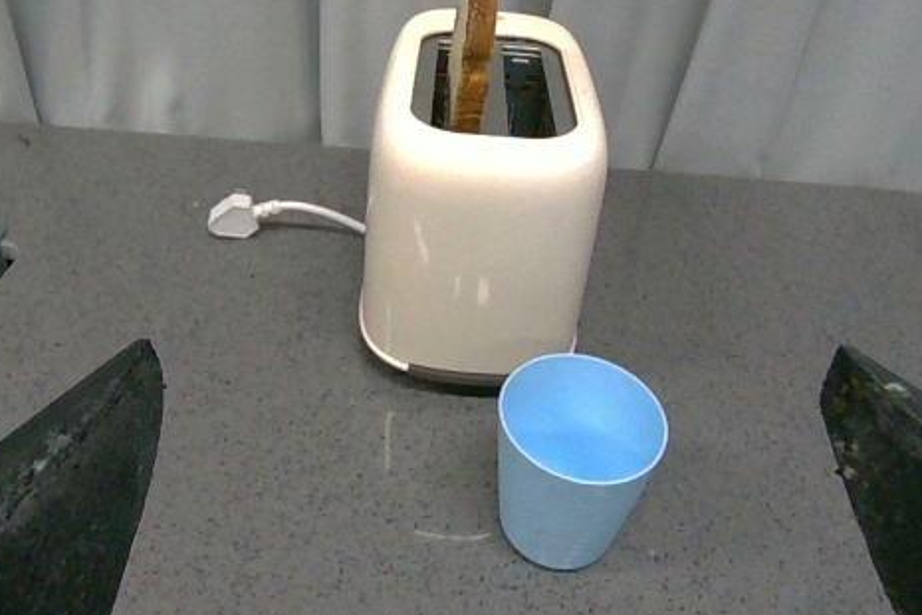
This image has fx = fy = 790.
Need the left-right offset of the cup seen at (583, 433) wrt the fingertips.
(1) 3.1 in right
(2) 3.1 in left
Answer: (1)
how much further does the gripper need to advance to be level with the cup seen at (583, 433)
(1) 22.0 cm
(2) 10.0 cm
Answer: (1)
